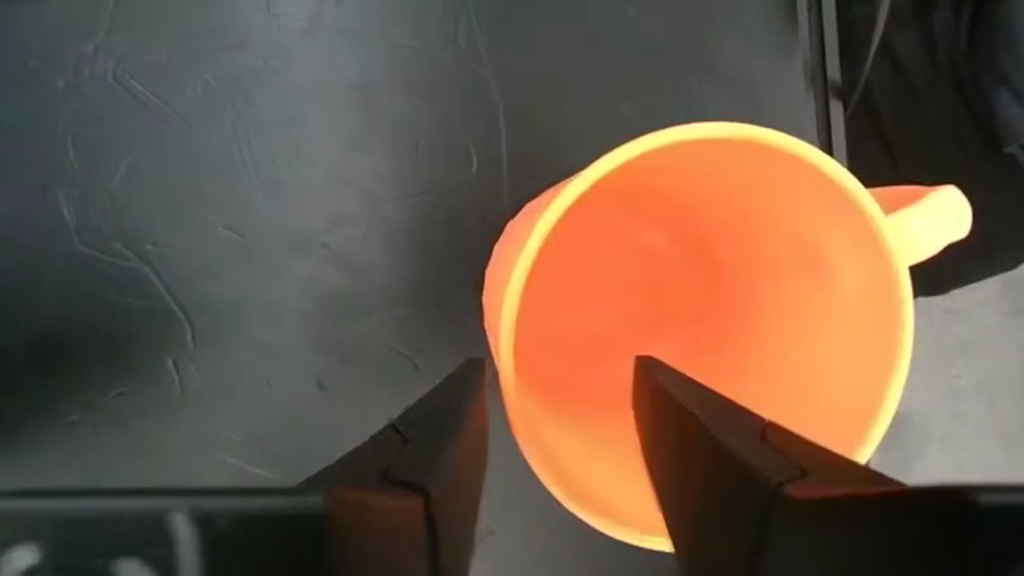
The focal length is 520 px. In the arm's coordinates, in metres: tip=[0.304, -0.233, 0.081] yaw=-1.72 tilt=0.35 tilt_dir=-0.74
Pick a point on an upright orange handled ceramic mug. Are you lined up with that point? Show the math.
Upright orange handled ceramic mug: pixel (706, 320)
Going straight down, the gripper lands at: (498, 330)
Error right in the image ≈ 0.056 m
Error up in the image ≈ 0.007 m
Image right, in the arm's axes = (cos(yaw), sin(yaw)) = (cos(-1.72), sin(-1.72)) = (-0.149, -0.989)
Image up, in the arm's axes = (-sin(yaw), cos(yaw)) = (0.989, -0.149)
Move = error right * image right + error up * image up = 0.056 * (-0.149, -0.989) + 0.007 * (0.989, -0.149) = (-0.001, -0.056) m
New position = tip + move = (0.304, -0.233) + (-0.001, -0.056) = (0.303, -0.289) m
Distance to move = sqrt((-0.001)^2 + (-0.056)^2) = 0.056 m
Lined up (within 0.02 m)? 0.056 >= 0.02, so no
